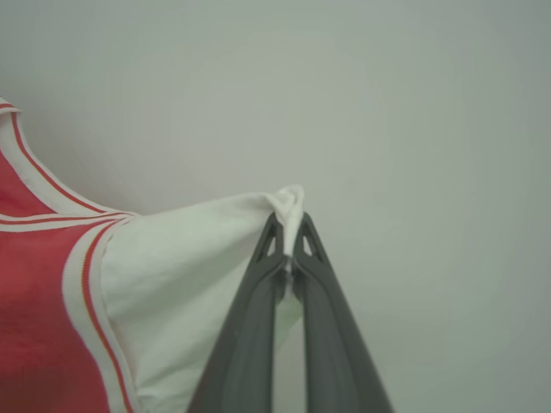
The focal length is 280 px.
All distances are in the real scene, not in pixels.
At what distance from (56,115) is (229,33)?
21.5cm

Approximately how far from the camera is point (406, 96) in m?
0.28

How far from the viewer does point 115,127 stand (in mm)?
311

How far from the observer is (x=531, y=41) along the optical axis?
24.8cm

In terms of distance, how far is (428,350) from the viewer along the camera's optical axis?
1.066 feet

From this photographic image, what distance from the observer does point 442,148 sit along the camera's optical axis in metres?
0.29

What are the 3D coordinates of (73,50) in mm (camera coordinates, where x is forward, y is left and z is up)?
(301, 219, 170)

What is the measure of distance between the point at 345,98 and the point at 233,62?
124 millimetres

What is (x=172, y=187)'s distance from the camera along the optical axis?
317mm

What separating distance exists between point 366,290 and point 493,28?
0.30m

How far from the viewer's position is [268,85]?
11.60 inches

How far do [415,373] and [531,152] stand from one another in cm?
28.2

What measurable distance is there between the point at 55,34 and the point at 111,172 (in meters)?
0.16

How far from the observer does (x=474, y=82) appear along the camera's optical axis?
0.27 metres

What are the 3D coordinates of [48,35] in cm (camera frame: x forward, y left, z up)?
(30.0, 24.8, 18.7)

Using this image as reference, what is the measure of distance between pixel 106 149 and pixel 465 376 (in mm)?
502

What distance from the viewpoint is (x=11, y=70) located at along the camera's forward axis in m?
0.31

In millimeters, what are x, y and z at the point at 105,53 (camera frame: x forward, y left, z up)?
(299, 182, 164)
